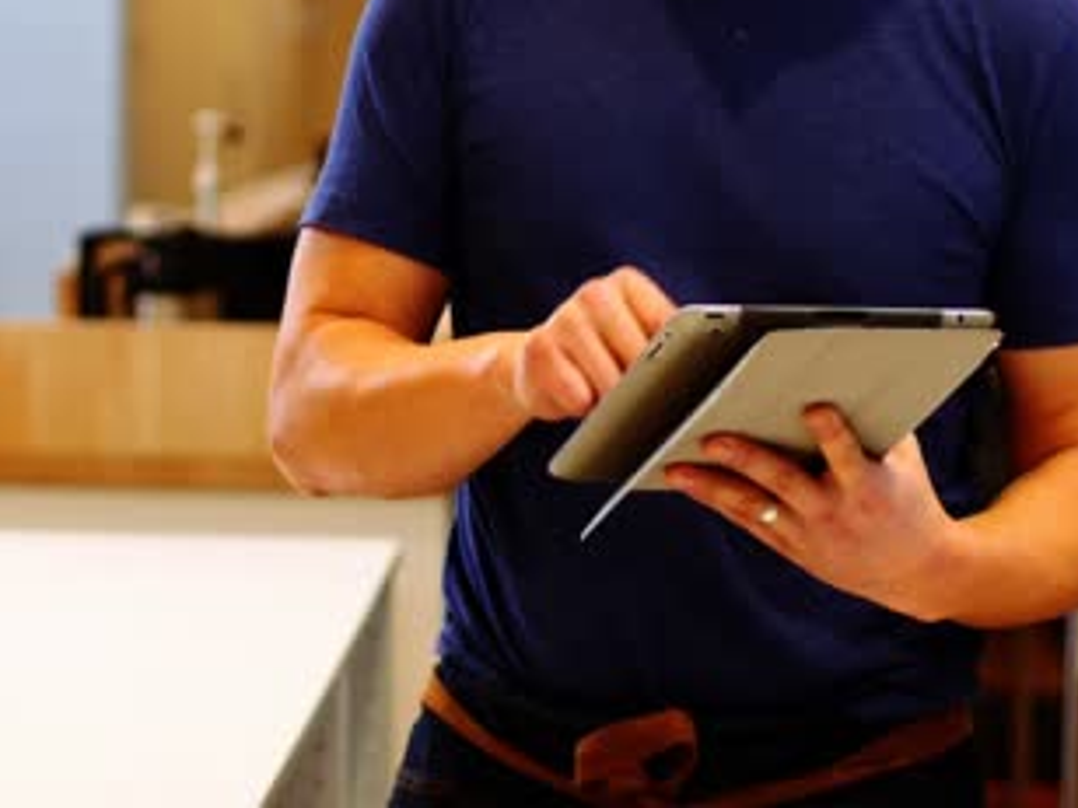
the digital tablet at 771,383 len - 0.22 m
